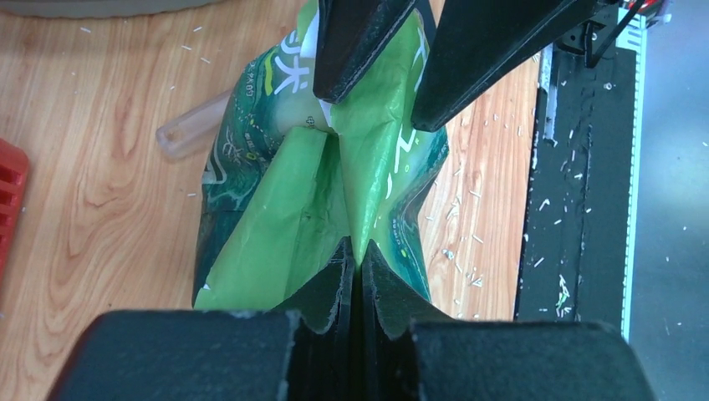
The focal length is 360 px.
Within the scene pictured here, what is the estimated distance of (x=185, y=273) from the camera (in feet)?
0.926

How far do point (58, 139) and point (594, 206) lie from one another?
48.3 centimetres

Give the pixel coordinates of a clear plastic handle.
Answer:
[188, 134]

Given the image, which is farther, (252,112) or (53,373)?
(53,373)

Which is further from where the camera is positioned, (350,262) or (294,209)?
(294,209)

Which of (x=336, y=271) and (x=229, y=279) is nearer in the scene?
(x=336, y=271)

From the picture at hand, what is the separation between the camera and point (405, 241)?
0.678 ft

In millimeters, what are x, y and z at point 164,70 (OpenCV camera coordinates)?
(-161, -109, 294)

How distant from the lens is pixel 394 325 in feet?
0.228

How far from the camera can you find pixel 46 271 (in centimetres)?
26.2

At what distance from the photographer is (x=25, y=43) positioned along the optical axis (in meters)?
0.274

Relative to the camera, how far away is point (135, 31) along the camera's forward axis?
292 mm

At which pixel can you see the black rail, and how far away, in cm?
(578, 210), 36.4 cm

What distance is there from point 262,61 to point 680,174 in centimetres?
46.3

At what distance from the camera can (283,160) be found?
155 millimetres

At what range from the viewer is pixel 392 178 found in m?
0.163

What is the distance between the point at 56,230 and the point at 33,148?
6.5 centimetres

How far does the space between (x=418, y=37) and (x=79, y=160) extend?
0.275m

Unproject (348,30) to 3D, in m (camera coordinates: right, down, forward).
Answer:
(-0.004, -0.056, 0.116)
